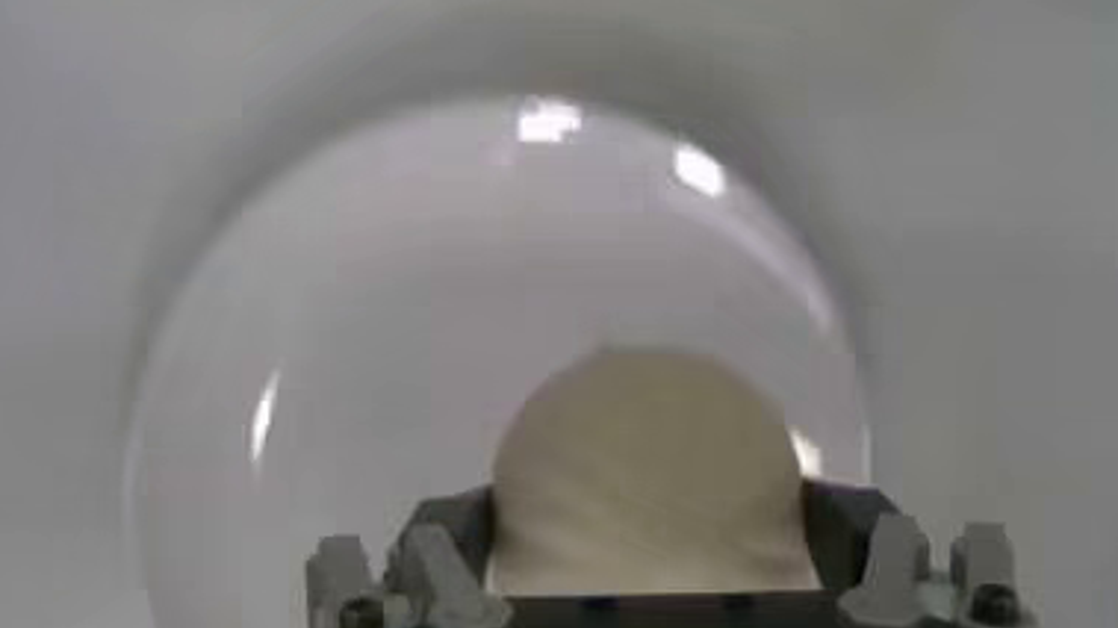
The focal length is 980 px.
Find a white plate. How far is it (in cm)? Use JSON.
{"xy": [497, 237], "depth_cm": 42.7}
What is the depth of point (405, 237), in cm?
41.8
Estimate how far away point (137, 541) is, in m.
0.381
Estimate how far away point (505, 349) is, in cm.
43.2
